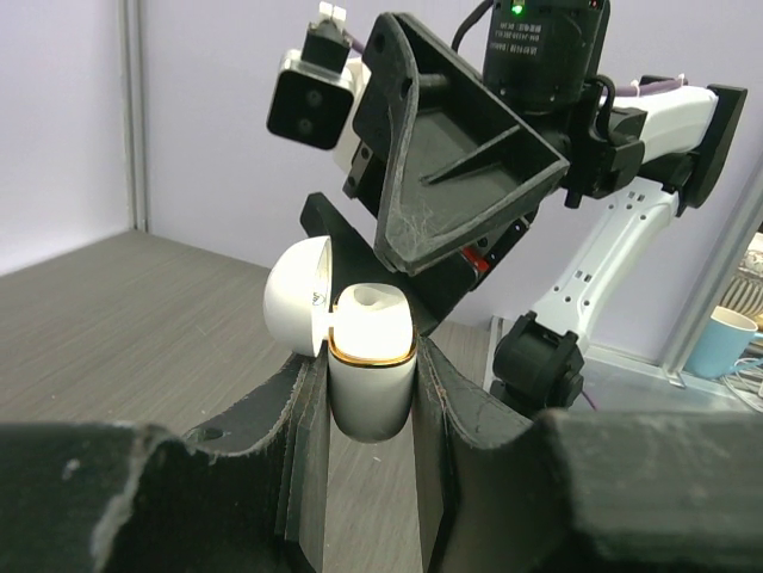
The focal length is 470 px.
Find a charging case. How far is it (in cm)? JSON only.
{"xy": [366, 328], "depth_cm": 11.4}
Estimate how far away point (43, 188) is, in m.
0.734
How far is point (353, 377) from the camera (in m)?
0.110
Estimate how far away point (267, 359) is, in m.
0.605
